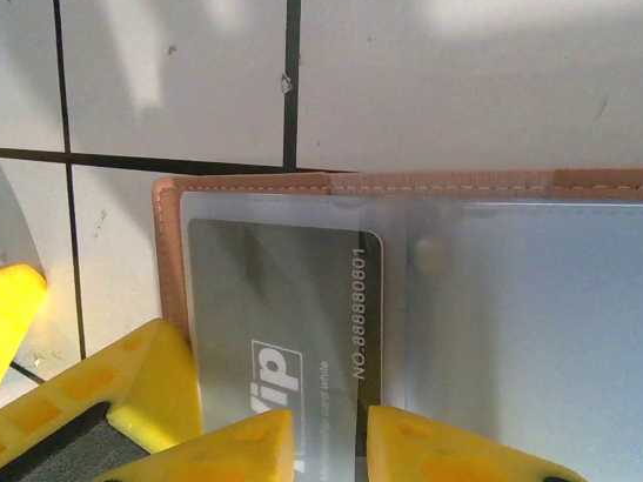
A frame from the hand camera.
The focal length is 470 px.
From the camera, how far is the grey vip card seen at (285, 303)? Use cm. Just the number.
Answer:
10.2
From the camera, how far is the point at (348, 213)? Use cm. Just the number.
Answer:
9.3
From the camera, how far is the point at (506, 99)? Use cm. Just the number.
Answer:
8.3
